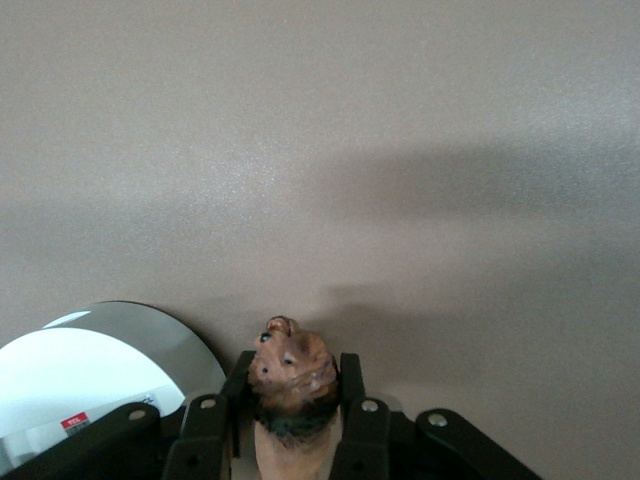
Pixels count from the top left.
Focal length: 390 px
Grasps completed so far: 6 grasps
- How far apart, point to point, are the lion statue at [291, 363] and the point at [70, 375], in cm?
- Roughly 10.8 centimeters.
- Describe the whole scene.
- A black gripper holds a small brown animal figurine with a dark green band around its neck, above a plain greyish-beige surface. At the lower left is a rounded white and grey object with a small red label visible near it. Soft shadows fall across the right side of the surface.
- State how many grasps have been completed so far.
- 6 grasps have been completed so far.
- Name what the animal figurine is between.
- The two black gripper fingers.
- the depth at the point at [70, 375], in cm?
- Roughly 17.0 centimeters.
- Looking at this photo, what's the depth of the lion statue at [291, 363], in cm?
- Roughly 13.5 centimeters.
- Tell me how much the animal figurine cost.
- The photo can't show what the figurine cost.
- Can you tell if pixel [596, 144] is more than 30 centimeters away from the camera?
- No.
